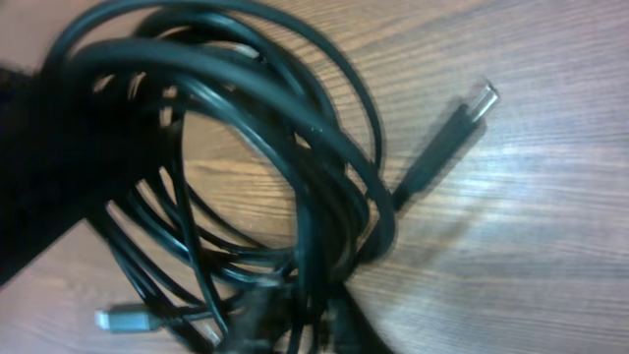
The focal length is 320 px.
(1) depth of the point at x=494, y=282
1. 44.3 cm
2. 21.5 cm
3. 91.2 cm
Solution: 2
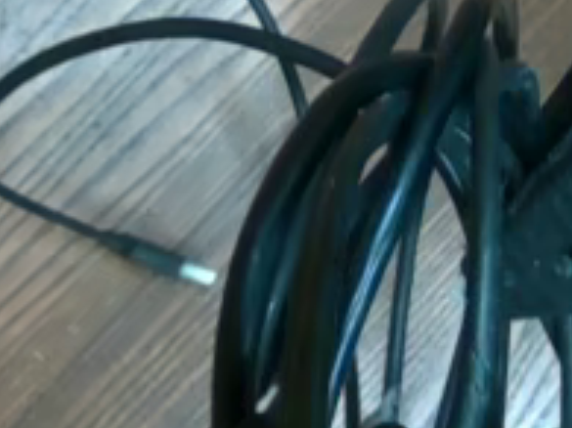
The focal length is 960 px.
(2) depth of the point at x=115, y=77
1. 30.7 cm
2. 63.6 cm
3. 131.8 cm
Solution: 1
